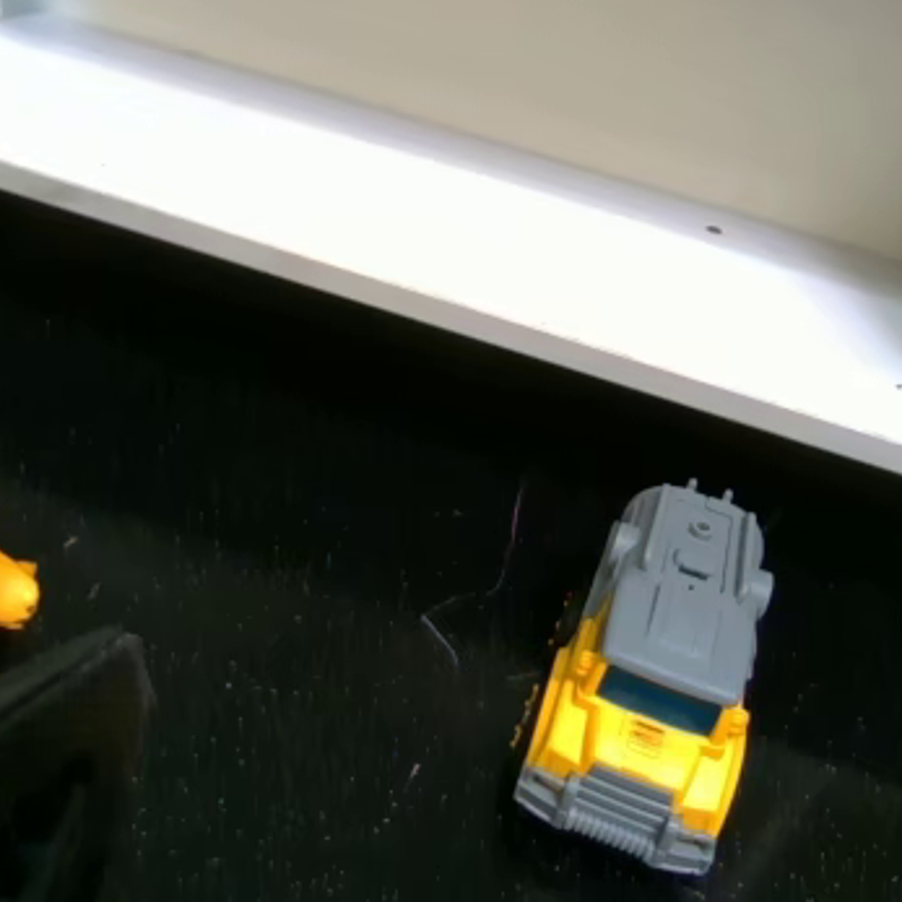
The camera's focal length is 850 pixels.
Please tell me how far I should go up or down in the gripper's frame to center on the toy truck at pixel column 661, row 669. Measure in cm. Down: 8.1 centimetres.
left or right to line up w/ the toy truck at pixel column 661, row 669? Right.
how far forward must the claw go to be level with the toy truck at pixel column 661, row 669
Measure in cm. 10.5 centimetres.
